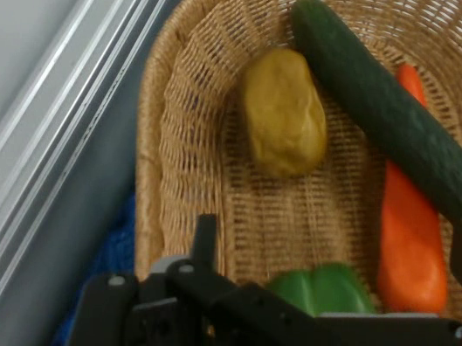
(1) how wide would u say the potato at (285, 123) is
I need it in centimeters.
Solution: It's about 5.1 cm across.
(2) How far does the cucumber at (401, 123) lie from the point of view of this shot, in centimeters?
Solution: That's 33.8 cm.
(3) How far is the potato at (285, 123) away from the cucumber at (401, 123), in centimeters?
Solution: Estimated: 7.4 cm.
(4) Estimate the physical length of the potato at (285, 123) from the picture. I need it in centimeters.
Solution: Somewhere around 8.8 cm.
